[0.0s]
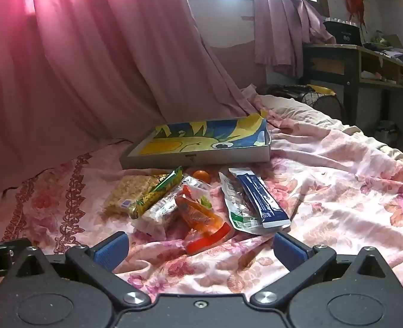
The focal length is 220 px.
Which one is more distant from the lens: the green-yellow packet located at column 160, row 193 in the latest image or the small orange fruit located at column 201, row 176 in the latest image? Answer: the small orange fruit
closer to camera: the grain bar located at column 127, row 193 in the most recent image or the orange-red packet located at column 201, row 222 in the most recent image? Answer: the orange-red packet
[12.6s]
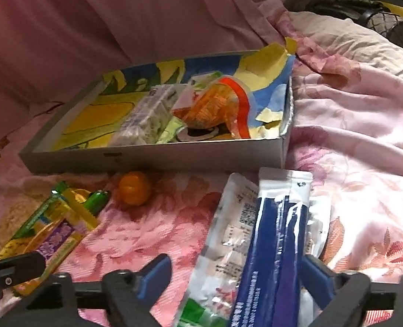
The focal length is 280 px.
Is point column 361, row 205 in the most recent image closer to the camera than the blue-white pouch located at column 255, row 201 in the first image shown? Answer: yes
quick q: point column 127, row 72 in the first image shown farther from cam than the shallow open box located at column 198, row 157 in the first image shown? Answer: yes
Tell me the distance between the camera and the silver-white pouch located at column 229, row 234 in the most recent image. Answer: 0.211 m
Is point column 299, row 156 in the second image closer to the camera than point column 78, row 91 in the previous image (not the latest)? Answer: yes
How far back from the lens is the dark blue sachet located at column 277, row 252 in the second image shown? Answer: 0.173 m
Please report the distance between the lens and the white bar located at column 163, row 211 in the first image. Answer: 0.347 m
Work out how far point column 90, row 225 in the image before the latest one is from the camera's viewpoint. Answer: 0.370 m
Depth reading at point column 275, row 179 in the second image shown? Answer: 0.225 m
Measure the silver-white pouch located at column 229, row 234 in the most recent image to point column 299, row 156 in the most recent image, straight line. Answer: 0.124 m
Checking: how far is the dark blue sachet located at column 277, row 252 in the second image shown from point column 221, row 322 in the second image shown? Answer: 0.061 m
